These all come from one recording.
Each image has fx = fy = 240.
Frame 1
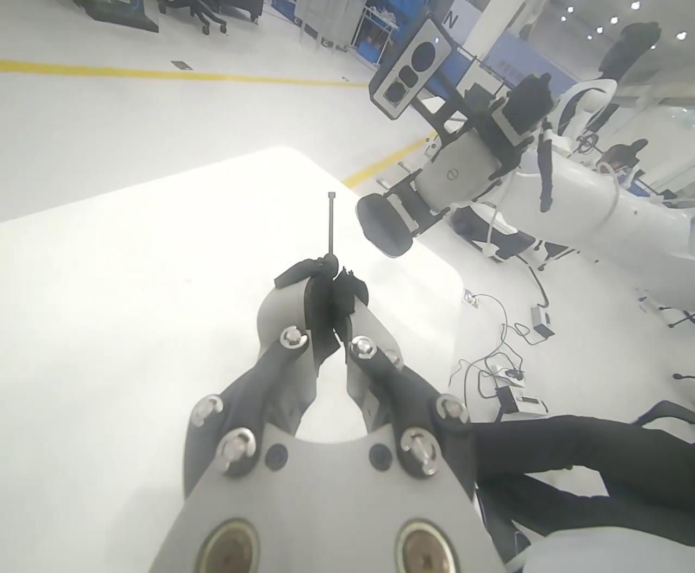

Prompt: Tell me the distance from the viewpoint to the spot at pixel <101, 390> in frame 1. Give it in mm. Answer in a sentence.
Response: That's 236 mm.

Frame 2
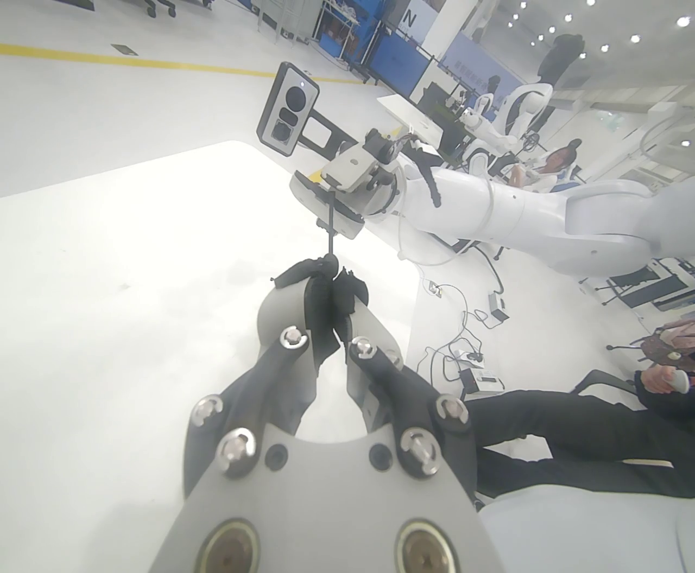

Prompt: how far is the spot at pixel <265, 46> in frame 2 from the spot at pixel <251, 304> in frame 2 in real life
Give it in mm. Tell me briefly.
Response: 4792 mm

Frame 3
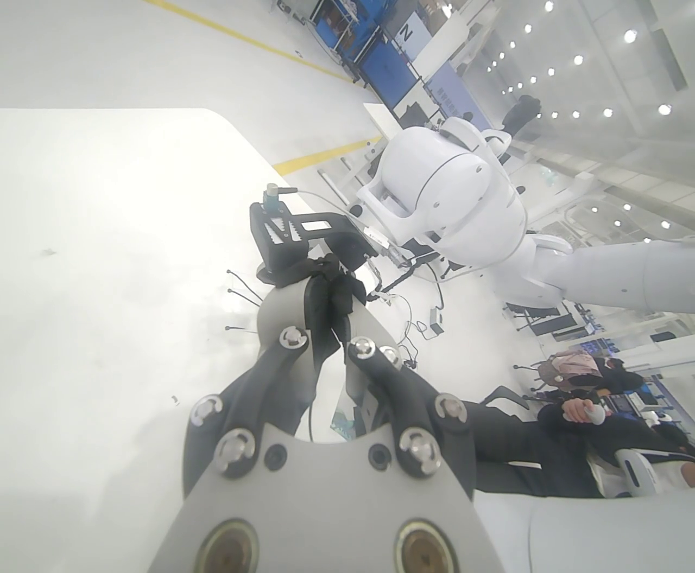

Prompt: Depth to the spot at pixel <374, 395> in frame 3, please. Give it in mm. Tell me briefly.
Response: Looks like 82 mm.

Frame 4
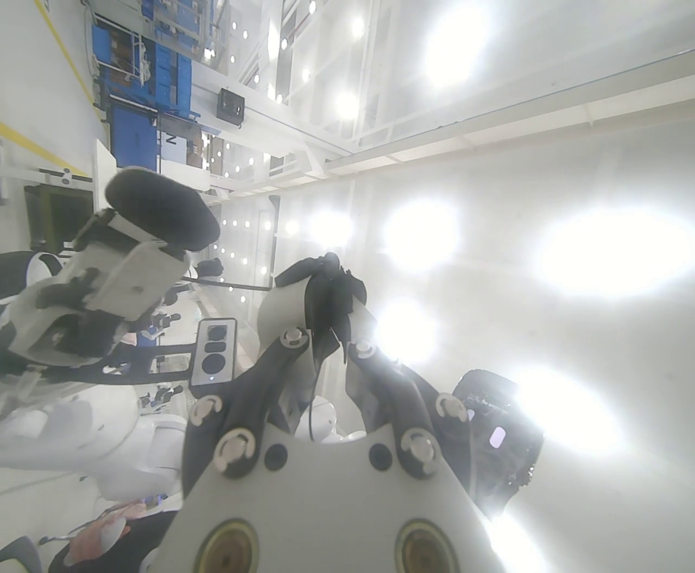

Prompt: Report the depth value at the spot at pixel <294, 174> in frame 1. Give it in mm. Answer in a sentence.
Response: It's roughly 588 mm from the lens.

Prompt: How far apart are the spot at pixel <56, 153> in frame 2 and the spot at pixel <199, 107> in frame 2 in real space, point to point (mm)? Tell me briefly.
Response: 1108 mm or so.

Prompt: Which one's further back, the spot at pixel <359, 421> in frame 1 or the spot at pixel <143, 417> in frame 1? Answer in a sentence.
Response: I think the spot at pixel <359, 421> in frame 1.

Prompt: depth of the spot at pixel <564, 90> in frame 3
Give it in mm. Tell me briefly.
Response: About 4591 mm.

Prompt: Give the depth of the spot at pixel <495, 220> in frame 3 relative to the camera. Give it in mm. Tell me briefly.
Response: Maybe 275 mm.

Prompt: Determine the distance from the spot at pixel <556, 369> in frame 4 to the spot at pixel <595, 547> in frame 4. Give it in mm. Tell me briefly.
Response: Just about 1712 mm.

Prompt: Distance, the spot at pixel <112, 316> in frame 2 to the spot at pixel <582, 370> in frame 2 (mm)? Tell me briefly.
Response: Best guess: 3345 mm.

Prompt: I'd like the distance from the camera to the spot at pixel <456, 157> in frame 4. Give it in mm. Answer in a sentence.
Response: The spot at pixel <456, 157> in frame 4 sits about 3801 mm away.

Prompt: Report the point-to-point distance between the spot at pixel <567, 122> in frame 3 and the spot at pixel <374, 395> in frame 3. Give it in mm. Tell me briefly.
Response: roughly 7410 mm

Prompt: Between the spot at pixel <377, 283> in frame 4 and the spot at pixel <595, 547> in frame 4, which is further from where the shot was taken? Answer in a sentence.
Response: That would be the spot at pixel <377, 283> in frame 4.

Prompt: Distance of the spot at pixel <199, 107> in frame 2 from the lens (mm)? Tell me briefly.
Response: 1852 mm or so.

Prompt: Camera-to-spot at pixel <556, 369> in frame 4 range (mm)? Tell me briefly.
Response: Roughly 2699 mm from the viewpoint.

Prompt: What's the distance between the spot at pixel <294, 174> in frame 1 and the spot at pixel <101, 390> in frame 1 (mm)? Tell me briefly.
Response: Best guess: 528 mm.

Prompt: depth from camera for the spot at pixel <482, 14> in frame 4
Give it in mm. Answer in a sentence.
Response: The camera is 3387 mm from the spot at pixel <482, 14> in frame 4.

